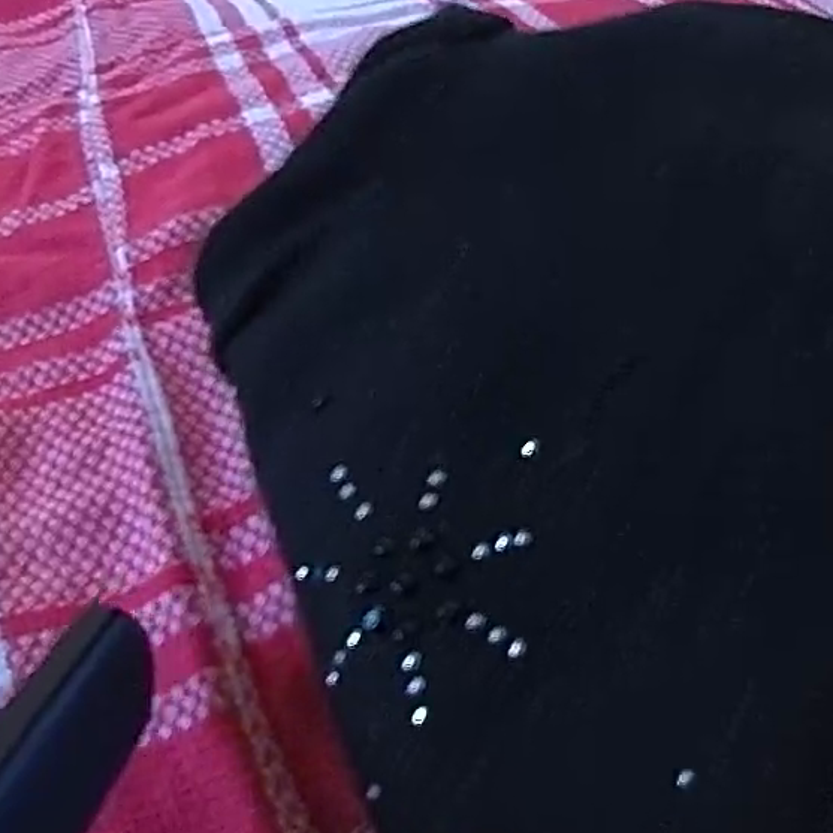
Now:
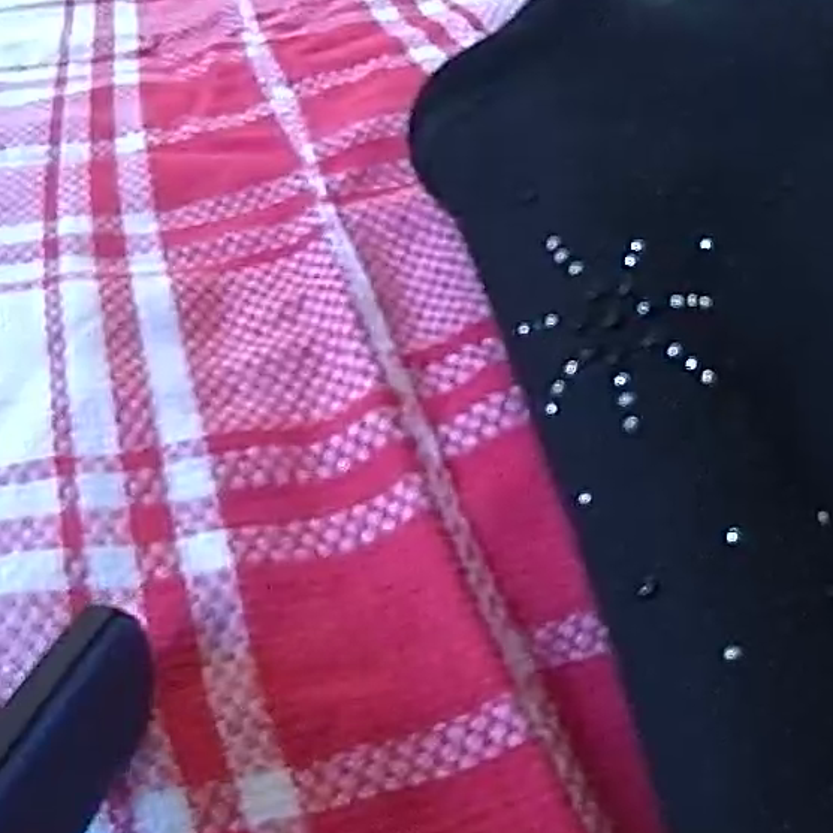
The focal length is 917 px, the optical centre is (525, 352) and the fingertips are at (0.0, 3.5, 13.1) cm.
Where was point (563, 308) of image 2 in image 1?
[347, 561]
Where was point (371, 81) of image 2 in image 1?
[198, 153]
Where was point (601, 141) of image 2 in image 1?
[404, 318]
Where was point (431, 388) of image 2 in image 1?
[232, 557]
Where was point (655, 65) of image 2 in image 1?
[480, 191]
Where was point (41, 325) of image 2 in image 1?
out of view
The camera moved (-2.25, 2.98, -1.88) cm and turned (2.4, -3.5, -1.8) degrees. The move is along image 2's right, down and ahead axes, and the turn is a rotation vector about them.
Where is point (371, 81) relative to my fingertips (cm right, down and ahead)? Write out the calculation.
Same point in image 1: (198, 153)
Lens distortion: noticeable, but triangulation still works here
With the camera's turn undone = (198, 153) rotated by (-2.4, 3.5, 1.8) degrees = (268, 187)
Shift in y = 187 - 81 = 106 px
Pixels from centre = 187 - 352 = -165 px
Depth = (focal length * move down - pixels from centre * move ahead) / shift = (917 * 2.98 - (-165) * (-1.88)) / 106 = (2732.66 - 310.2) / 106 = 2422.46 / 106 = 22.9 cm
Right of the camera ~ -4.0 cm
Down from the camera ~ -7.0 cm
From the fingertips = (right, down, depth) - fingertips = (-4.0, -7.0, 22.9) - (0.0, 3.5, 13.1) = (-4.0, -10.5, 9.8) cm
If I closed now, would that point be between the fingertips? no
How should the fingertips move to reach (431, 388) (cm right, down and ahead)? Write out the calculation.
Same point in image 1: (232, 557)
Lens distortion: noticeable, but triangulation still works here
With the camera's turn undone = (232, 557) rotated by (-2.4, 3.5, 1.8) degrees = (283, 585)
Shift in y = 585 - 388 = 197 px
Pixels from centre = 585 - 352 = 233 px
Depth = (focal length * move down - pixels from centre * move ahead) / shift = (917 * 2.98 - 233 * (-1.88)) / 197 = (2732.66 - (-438.04)) / 197 = 3170.7 / 197 = 16.1 cm
Right of the camera = (x - centre x) * depth / focal length = (431 - 525) * 16.1 / 917 = -1.7 cm
Down from the camera = (y - centre y) * depth / focal length = (388 - 352) * 16.1 / 917 = 0.6 cm
From the fingertips = (right, down, depth) - fingertips = (-1.7, 0.6, 16.1) - (0.0, 3.5, 13.1) = (-1.7, -2.9, 3.0) cm
If I closed now, would that point be between the fingertips? no
